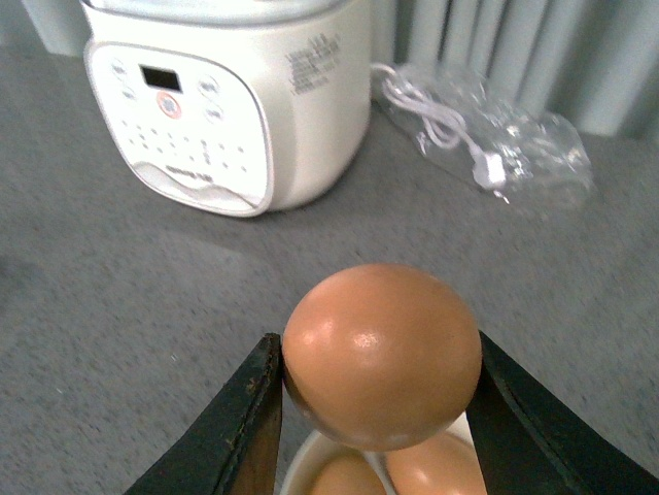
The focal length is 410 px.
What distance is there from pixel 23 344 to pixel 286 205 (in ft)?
0.718

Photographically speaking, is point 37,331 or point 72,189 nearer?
point 37,331

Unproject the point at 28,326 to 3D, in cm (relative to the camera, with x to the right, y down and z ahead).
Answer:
(-22.2, 5.4, 29.9)

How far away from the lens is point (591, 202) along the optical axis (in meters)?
0.392

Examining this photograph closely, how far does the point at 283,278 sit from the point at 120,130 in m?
0.178

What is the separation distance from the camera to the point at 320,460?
195mm

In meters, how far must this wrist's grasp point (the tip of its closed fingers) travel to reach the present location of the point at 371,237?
0.263

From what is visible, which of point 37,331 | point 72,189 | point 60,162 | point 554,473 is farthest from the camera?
point 60,162

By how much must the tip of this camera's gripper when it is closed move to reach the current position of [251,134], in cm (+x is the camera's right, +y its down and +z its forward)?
(-6.2, -10.4, 18.2)

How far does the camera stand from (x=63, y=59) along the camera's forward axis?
65.5 centimetres

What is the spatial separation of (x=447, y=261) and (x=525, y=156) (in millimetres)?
135

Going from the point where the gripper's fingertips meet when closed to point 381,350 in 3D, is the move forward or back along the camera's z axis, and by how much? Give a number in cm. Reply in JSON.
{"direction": "back", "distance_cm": 2.3}

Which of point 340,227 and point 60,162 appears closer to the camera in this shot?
point 340,227

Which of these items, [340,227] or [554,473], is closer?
[554,473]

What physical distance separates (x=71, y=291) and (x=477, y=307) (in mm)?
315

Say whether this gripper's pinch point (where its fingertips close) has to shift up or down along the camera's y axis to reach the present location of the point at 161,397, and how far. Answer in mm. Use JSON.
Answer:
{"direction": "down", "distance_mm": 70}

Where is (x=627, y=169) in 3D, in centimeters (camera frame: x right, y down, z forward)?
(31.5, -8.8, 43.0)

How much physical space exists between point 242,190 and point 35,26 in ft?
1.941

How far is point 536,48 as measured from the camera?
43.8cm

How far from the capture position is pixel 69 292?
0.321 meters

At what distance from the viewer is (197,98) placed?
27.5cm

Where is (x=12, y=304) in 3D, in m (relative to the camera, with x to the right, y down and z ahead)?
(-0.245, 0.040, 0.312)

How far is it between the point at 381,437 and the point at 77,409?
0.251 metres

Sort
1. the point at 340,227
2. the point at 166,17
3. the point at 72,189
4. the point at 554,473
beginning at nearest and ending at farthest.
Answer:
the point at 554,473 < the point at 166,17 < the point at 340,227 < the point at 72,189

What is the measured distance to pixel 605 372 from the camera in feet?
0.880

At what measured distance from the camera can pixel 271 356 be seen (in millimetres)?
88

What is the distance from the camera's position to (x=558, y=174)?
0.379 m
